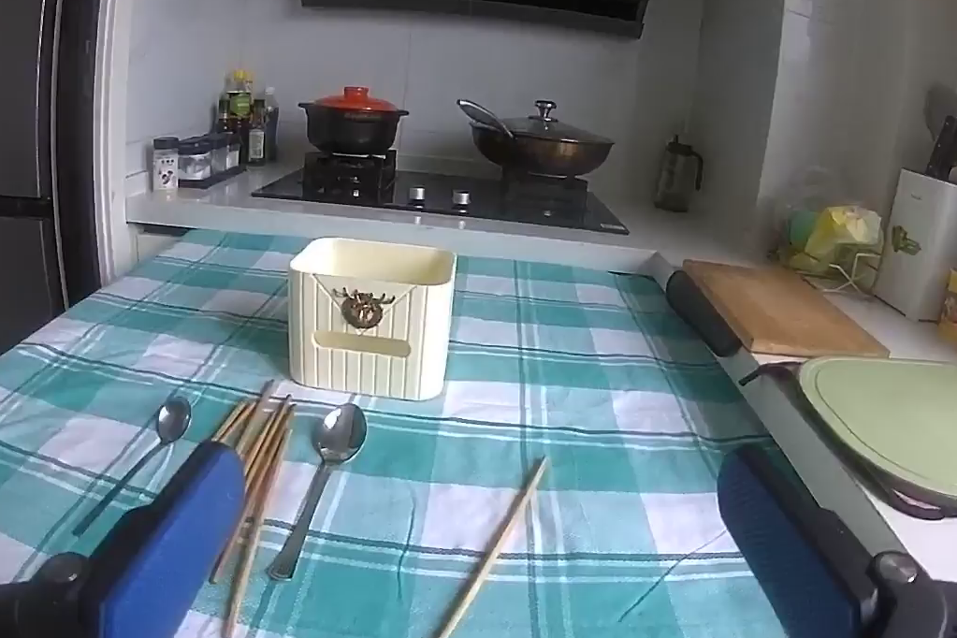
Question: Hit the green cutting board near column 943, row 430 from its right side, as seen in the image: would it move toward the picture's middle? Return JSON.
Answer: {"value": "yes"}

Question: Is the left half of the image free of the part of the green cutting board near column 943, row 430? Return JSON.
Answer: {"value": "yes"}

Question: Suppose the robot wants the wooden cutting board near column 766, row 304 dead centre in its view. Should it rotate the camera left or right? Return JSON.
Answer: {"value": "right"}

